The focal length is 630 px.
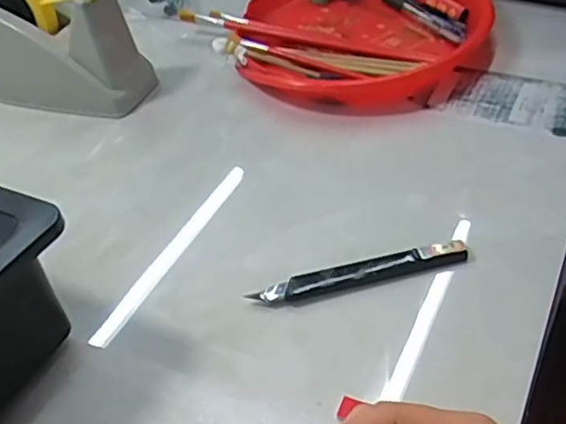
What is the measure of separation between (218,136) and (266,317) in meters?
0.198

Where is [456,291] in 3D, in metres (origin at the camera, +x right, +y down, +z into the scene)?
(0.108, 0.049, 0.385)

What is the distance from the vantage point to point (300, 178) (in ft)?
1.606

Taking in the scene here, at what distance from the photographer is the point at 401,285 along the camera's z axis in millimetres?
397

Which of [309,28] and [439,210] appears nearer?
[439,210]

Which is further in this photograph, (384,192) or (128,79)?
(128,79)

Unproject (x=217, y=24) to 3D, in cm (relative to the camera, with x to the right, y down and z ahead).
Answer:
(-6.5, -18.9, 64.8)

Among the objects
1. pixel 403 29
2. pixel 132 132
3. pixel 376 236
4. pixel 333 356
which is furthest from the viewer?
pixel 403 29

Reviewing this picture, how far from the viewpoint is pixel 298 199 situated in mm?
471

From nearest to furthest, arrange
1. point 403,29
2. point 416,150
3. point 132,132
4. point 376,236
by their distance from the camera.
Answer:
point 376,236, point 416,150, point 132,132, point 403,29

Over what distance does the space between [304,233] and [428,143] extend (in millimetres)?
134

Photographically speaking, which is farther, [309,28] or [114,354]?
[309,28]

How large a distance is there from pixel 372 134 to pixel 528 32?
0.712ft

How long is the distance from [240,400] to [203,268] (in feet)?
0.343

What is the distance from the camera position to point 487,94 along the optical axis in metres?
0.539

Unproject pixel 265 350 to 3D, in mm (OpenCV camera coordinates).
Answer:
(-10, 83, 375)

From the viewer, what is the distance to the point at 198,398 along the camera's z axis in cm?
35.2

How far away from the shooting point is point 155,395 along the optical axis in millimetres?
356

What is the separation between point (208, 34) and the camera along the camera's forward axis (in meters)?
0.662

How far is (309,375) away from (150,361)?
95 millimetres

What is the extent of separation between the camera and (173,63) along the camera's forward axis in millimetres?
639

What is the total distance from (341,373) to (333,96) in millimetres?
259

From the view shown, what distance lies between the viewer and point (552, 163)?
0.470 meters
